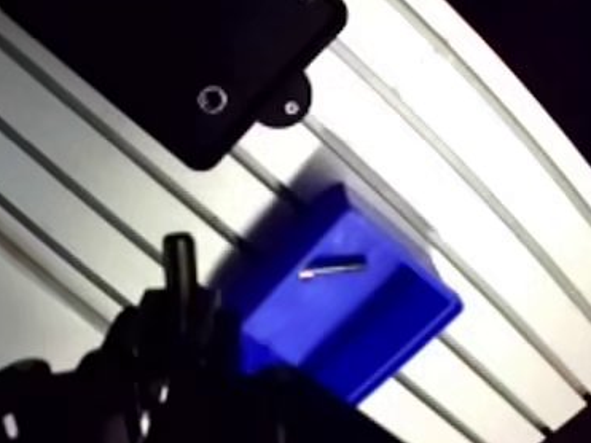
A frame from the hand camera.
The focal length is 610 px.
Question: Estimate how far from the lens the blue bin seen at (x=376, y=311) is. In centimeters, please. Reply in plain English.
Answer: Maybe 45.1 cm.

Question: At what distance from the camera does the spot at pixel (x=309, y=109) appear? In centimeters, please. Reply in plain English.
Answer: Roughly 40.8 cm from the viewpoint.

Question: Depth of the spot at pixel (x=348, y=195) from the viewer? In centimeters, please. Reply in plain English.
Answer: About 39.3 cm from the camera.

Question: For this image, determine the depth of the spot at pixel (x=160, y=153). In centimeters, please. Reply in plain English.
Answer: It's about 42.0 cm away.

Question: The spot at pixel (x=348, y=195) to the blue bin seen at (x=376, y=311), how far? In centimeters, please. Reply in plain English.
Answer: My estimate is 10.6 cm.

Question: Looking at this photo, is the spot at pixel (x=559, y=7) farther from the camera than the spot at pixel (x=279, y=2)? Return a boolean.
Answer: true

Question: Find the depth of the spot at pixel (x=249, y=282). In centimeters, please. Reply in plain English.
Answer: Roughly 43.6 cm.

